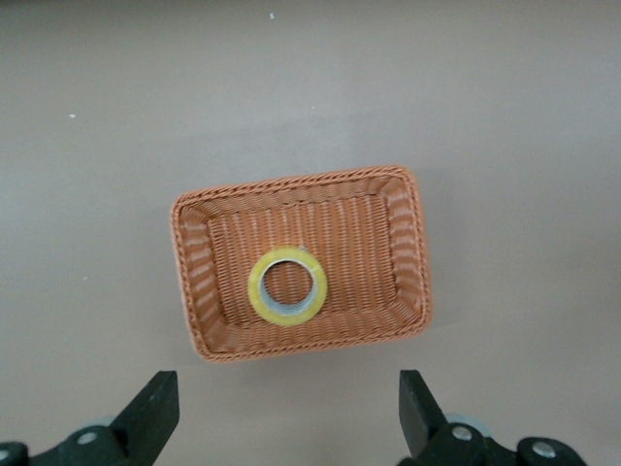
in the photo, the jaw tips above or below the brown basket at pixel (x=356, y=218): below
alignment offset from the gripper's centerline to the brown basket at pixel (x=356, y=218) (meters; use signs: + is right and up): +0.076, +0.054
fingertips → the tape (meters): 0.380
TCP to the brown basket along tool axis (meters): 0.423
